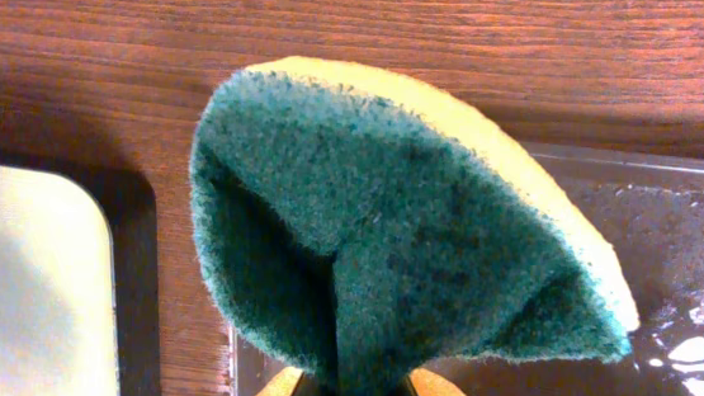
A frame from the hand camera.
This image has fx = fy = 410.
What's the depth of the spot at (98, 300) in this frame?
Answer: 0.228 meters
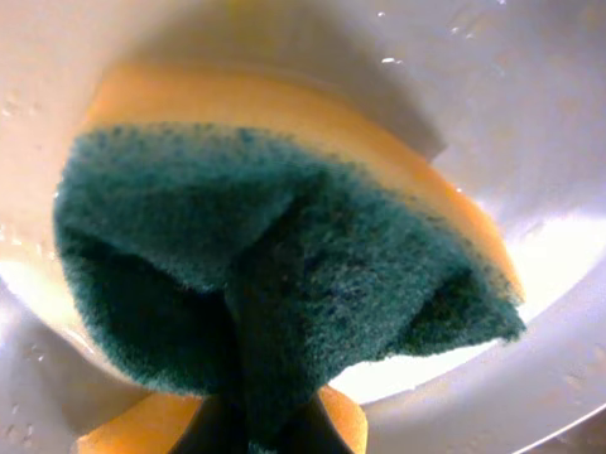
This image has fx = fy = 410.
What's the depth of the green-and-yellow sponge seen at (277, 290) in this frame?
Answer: 0.074 meters
